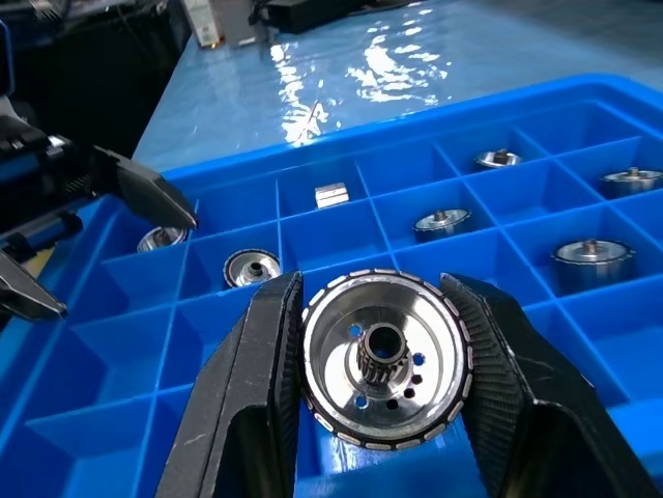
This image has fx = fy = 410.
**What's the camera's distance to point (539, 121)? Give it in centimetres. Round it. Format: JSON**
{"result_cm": 26}

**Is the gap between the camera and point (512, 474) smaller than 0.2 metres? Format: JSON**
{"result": true}

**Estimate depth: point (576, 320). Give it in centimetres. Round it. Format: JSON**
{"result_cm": 17}

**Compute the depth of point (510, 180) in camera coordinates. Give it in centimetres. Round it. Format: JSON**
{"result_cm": 23}

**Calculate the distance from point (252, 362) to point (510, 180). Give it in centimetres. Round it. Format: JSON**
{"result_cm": 21}

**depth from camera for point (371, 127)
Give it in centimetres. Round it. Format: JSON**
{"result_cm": 26}

